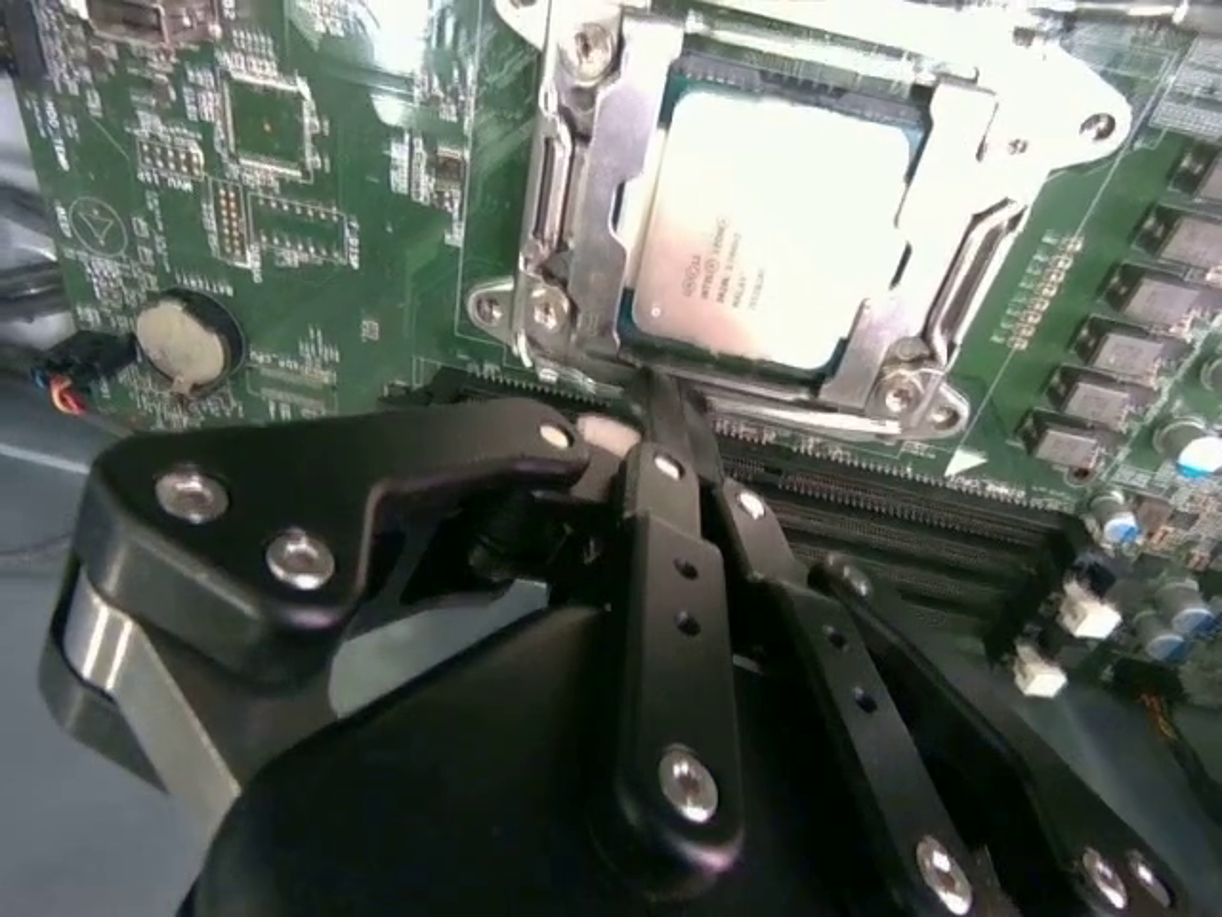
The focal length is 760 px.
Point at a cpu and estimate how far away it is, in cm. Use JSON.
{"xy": [774, 228], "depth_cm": 13.0}
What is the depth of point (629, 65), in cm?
12.1
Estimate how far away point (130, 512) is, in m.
0.065
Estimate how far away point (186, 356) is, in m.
0.166
